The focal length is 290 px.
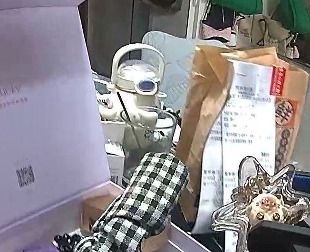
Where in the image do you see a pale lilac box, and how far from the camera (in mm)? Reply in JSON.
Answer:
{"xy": [4, 125], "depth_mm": 256}

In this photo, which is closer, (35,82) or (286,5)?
(35,82)

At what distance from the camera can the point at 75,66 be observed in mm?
322

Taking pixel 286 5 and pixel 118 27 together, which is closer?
pixel 286 5

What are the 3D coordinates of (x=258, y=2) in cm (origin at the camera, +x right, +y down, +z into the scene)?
(75.3, -88.9, 184.9)

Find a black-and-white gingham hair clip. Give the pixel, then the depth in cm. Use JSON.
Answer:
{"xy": [118, 250], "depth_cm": 9.9}

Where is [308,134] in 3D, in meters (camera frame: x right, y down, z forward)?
(0.972, -0.005, 1.671)

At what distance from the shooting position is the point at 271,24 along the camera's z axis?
2277mm

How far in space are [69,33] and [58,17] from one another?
0.02 metres

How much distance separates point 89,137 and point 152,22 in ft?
7.87

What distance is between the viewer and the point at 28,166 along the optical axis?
27.4 cm

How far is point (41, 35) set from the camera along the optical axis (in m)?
0.29

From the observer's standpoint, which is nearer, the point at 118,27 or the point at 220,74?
the point at 220,74

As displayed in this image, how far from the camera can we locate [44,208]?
0.29 m

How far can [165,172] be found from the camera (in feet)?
0.41

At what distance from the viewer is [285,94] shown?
363 millimetres

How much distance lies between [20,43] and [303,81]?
1.125 feet

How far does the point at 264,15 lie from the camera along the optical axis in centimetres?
225.1

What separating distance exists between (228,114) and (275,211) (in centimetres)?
24.5
